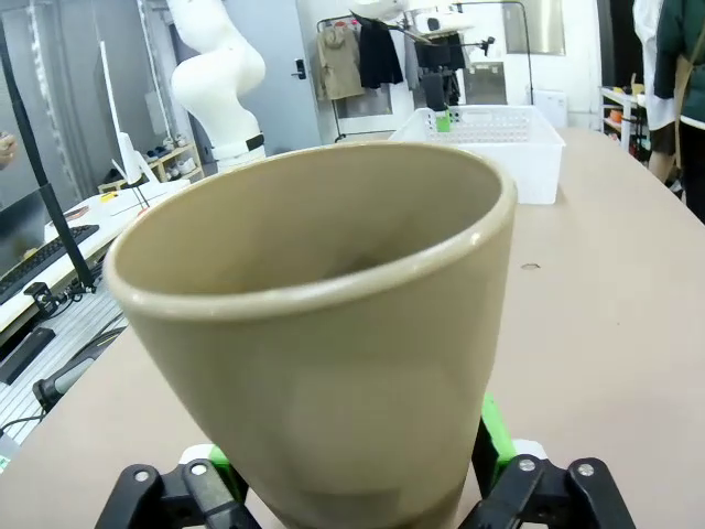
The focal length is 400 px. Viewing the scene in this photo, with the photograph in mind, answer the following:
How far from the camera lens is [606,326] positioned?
24.3 cm

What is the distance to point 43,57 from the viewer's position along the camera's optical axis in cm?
183.5

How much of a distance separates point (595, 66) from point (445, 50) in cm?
371.8

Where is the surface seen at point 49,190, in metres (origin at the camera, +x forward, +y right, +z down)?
(0.489, -0.484, -0.140)

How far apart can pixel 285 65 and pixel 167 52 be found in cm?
156.7

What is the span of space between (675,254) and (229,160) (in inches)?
30.74

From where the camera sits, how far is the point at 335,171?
11.1 cm

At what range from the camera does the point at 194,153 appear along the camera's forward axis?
3227mm

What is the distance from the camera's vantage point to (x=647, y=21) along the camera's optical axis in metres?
1.185

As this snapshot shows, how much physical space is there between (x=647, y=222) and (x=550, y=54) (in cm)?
376.7

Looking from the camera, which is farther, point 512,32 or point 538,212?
point 512,32

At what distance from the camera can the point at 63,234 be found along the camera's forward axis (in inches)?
20.58

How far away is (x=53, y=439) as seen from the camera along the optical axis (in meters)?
0.222

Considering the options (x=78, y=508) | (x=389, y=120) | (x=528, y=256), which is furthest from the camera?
(x=389, y=120)

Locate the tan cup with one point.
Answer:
(332, 365)

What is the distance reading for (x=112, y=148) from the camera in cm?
268.5

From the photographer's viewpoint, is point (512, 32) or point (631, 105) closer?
point (631, 105)

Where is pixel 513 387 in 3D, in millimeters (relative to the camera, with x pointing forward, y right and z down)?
(219, 95, 65)
